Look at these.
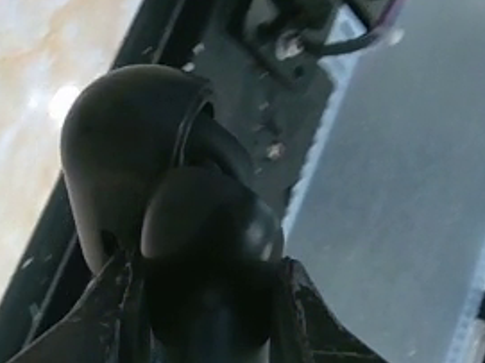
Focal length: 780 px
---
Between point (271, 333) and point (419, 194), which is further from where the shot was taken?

point (419, 194)

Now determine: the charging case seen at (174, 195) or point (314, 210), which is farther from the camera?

point (314, 210)

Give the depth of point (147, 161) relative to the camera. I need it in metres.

0.126 meters

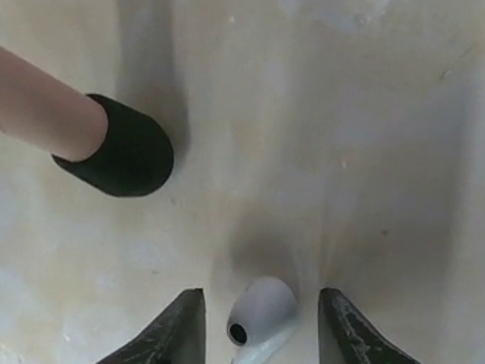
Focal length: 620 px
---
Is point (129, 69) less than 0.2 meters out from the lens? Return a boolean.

true

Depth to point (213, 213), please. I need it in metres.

0.153 meters

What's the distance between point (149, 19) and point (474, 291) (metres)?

0.096 meters

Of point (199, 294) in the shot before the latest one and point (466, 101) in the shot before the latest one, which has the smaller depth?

point (199, 294) in the shot before the latest one

